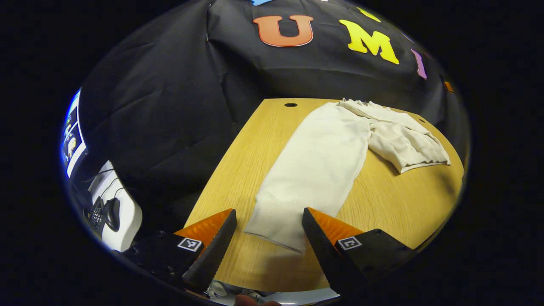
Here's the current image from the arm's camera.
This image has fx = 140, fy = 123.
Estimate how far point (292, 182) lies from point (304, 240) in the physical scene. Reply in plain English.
Close to 0.093 m.
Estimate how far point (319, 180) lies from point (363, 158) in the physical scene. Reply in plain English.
Close to 0.103 m.
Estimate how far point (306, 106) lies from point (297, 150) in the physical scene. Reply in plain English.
Close to 0.337 m.
